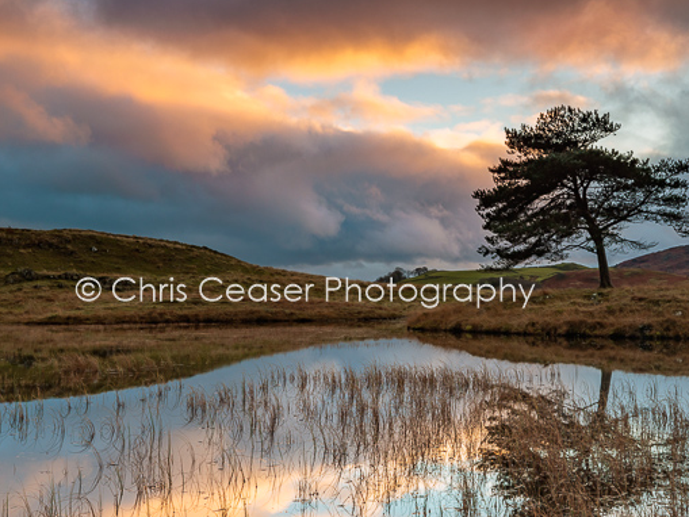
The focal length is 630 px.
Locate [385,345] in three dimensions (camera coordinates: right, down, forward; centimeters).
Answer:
(216, 478, 3386)

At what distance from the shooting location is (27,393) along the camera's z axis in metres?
16.4

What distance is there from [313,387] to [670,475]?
10.4 m

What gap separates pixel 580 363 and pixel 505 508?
17825 mm

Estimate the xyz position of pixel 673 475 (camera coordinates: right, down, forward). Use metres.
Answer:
(4.06, 2.70, 7.87)

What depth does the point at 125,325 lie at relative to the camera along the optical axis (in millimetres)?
53600

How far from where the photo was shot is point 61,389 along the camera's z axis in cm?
1702

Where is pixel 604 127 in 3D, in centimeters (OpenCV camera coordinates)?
(1961, -980, 4930)

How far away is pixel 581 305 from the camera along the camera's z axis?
134 feet

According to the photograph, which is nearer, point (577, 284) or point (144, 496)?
point (144, 496)

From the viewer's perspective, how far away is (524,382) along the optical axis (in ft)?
58.5

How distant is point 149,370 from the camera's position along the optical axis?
21.3 meters

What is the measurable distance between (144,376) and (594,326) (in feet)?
90.5

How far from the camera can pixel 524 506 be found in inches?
291

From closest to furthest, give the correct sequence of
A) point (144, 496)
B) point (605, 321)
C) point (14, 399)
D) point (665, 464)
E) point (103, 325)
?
1. point (144, 496)
2. point (665, 464)
3. point (14, 399)
4. point (605, 321)
5. point (103, 325)

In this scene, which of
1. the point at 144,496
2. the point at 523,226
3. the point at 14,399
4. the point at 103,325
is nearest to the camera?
the point at 144,496

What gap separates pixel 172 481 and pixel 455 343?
29.3 m

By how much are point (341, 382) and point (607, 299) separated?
28.3 meters

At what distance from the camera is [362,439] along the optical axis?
11142mm

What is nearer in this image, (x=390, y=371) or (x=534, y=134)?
(x=390, y=371)

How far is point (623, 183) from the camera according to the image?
46.5m

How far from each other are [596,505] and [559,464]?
1.12m

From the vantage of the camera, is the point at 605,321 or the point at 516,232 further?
the point at 516,232
